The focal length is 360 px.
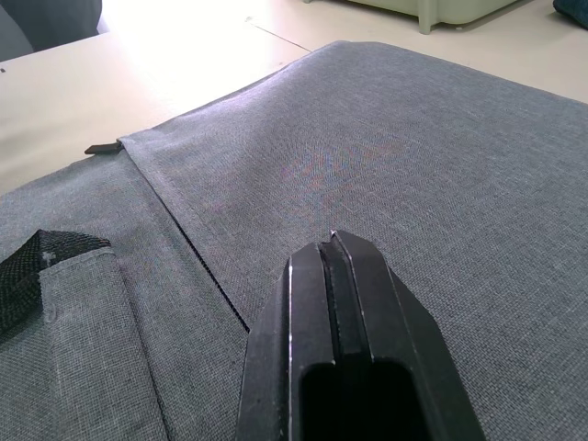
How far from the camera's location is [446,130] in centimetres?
16.1

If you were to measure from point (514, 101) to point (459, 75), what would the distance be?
0.126 feet

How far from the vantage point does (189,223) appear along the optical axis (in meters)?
0.14

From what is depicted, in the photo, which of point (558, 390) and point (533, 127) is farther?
point (533, 127)

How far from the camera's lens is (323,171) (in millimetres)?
149

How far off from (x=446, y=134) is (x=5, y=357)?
0.585 ft

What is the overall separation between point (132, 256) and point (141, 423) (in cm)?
6.6

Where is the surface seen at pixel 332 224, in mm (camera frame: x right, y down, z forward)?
(13, 2, 125)

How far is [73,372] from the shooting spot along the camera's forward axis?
9.1 cm

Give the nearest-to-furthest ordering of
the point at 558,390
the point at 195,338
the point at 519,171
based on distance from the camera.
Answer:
the point at 558,390
the point at 195,338
the point at 519,171

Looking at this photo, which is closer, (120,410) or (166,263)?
(120,410)

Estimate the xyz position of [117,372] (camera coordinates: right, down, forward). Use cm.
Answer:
(-4.5, 3.9, 8.9)

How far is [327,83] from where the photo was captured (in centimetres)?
20.8

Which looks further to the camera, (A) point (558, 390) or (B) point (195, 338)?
(B) point (195, 338)

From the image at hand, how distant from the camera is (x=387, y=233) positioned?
4.67 inches

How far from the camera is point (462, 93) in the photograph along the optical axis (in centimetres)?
18.5

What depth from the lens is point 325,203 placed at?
0.442ft

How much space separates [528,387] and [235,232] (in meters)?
0.09

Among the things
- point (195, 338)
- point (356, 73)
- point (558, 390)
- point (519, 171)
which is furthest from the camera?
point (356, 73)

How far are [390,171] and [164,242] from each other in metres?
0.09

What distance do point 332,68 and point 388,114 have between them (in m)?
0.07

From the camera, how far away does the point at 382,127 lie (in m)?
0.17

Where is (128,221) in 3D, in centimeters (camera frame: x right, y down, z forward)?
(-7.1, 0.1, 15.1)
